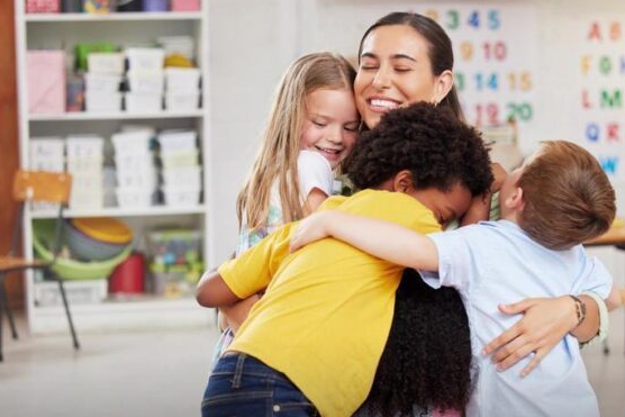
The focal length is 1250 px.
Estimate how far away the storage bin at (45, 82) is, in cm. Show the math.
Edges: (45, 50), (45, 114)
True size ≈ 35.1 cm
Size in the image = 114 - 50 = 64 px
Distance from the camera = focal length * true size / size in the image = 1250 * 35.1 / 64 = 685.5 cm
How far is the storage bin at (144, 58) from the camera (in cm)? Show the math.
Edges: (126, 58), (164, 57)
True size ≈ 21.4 cm
Size in the image = sqrt((164 - 126)^2 + (58 - 57)^2) = 38 px
Distance from the camera = focal length * true size / size in the image = 1250 * 21.4 / 38 = 703.9 cm
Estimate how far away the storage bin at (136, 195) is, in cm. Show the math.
Edges: (116, 195), (155, 195)
True size ≈ 22.0 cm
Size in the image = 155 - 116 = 39 px
Distance from the camera = focal length * true size / size in the image = 1250 * 22.0 / 39 = 705.1 cm
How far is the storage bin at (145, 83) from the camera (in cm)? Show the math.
Edges: (127, 81), (163, 81)
True size ≈ 20.2 cm
Size in the image = 163 - 127 = 36 px
Distance from the camera = focal length * true size / size in the image = 1250 * 20.2 / 36 = 701.4 cm
